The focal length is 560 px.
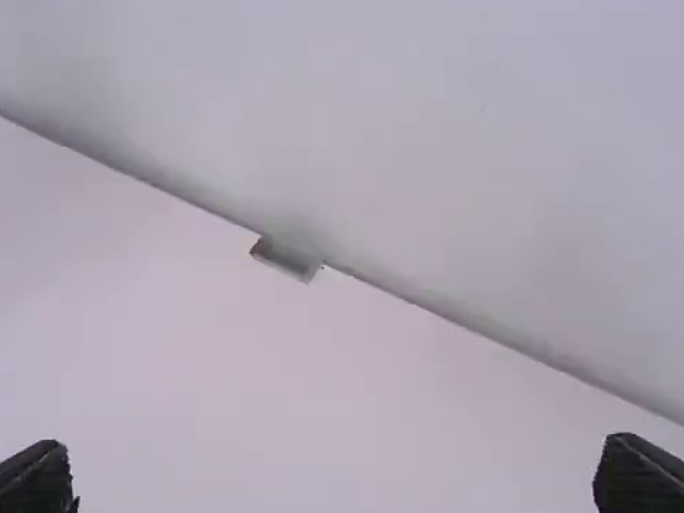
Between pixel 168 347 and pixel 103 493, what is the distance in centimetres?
11.9

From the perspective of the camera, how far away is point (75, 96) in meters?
0.563

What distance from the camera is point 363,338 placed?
483 millimetres

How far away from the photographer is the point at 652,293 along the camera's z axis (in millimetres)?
439

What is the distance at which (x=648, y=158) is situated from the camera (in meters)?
0.376

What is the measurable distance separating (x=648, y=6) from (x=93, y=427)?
17.58 inches

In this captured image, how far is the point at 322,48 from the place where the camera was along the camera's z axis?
1.391ft

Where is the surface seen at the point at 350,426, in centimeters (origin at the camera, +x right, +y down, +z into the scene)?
(0.6, 13.1, 42.3)

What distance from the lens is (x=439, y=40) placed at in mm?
385

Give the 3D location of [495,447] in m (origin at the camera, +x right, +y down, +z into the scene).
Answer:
(0.121, 0.151, 0.435)

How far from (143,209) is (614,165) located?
41.2 cm

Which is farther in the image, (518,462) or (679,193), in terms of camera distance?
(518,462)

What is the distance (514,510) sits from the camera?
1.319 feet

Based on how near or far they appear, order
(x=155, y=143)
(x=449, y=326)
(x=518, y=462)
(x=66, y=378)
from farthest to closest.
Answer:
(x=155, y=143), (x=449, y=326), (x=518, y=462), (x=66, y=378)

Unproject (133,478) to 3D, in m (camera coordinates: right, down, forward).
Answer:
(-0.140, 0.149, 0.365)

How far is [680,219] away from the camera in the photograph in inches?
15.48

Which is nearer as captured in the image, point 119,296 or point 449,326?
point 119,296

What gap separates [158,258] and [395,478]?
278 millimetres

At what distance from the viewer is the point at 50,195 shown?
52.5cm

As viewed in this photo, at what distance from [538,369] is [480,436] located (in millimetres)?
97

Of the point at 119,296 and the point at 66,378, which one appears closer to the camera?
the point at 66,378

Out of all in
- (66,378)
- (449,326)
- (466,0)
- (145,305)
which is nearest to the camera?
(466,0)

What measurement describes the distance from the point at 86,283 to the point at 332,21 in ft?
0.958
